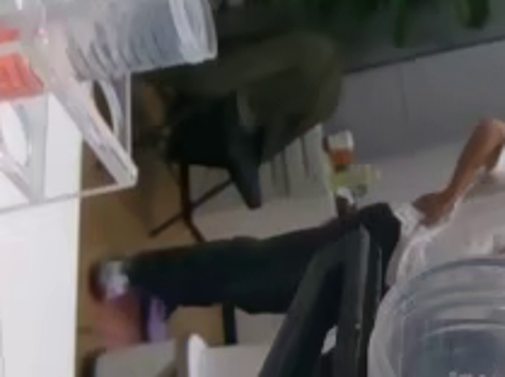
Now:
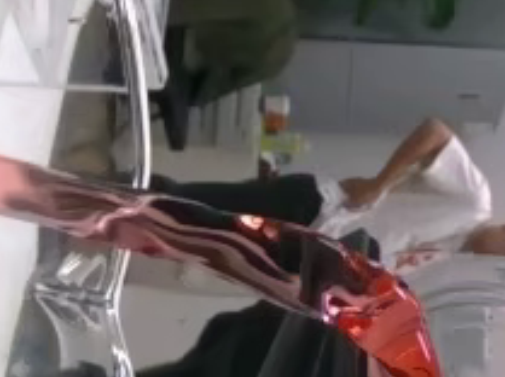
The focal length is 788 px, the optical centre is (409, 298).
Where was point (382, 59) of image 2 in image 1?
[431, 71]
